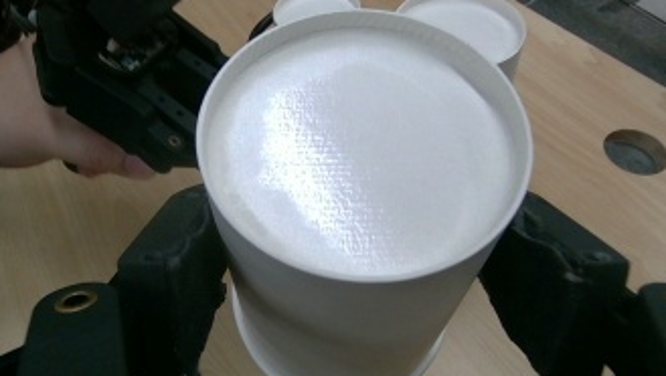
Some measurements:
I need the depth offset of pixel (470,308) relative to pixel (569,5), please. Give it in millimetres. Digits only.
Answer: -1196
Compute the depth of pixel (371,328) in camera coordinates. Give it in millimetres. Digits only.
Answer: 75
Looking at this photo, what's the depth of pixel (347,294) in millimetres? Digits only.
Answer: 66
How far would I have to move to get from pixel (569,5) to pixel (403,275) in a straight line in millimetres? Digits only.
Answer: 1764
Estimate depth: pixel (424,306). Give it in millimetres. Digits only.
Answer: 74
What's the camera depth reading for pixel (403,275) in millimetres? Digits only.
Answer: 64
